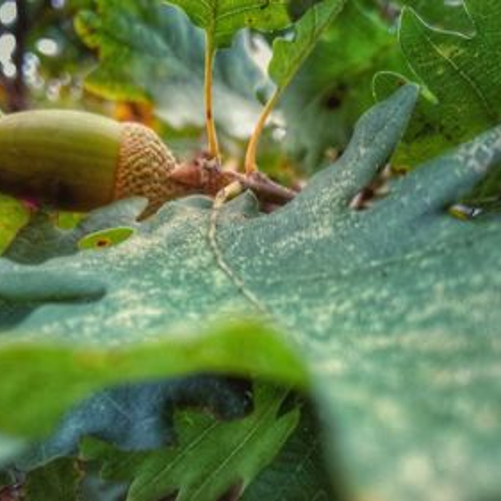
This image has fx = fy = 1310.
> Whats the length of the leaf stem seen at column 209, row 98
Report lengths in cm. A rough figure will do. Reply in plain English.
Approximately 2 cm.
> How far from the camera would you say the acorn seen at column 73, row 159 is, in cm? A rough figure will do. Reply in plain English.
The depth is 18 cm.
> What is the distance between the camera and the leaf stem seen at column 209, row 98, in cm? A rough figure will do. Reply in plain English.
Roughly 20 cm.
